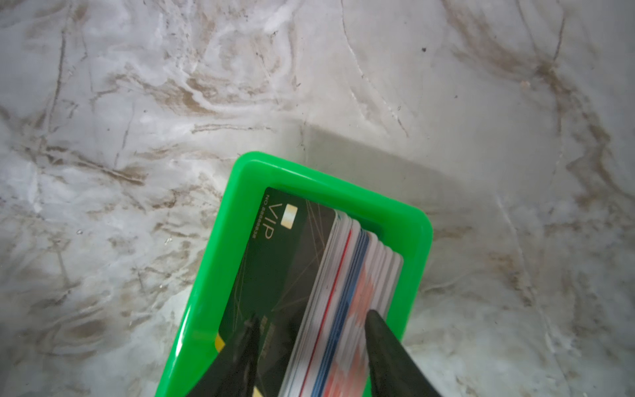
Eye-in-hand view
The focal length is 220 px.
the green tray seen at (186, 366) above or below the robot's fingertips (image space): Below.
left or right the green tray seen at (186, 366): Left.
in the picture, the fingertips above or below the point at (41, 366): Above.
